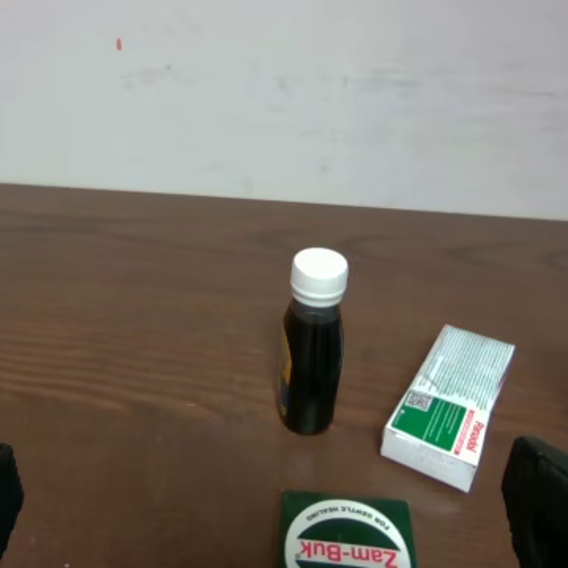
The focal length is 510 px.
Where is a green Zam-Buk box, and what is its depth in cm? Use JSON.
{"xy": [343, 530], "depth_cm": 23.6}
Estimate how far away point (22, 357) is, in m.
0.368
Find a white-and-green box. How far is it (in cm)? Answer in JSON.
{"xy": [437, 426], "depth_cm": 28.7}
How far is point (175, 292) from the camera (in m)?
0.444
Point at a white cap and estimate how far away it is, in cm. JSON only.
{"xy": [317, 265], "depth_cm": 26.7}
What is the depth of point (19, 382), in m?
0.346
